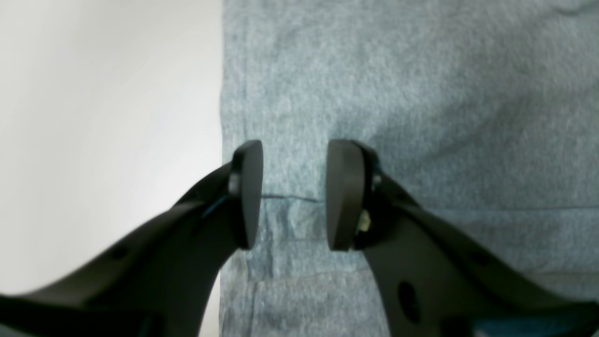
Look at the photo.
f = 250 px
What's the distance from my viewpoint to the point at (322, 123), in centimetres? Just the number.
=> 18.7
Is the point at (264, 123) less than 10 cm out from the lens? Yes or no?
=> no
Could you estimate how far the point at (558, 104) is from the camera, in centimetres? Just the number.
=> 18.2
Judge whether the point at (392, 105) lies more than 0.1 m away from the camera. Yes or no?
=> yes
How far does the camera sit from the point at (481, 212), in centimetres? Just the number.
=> 18.4
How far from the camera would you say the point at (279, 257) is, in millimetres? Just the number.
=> 185
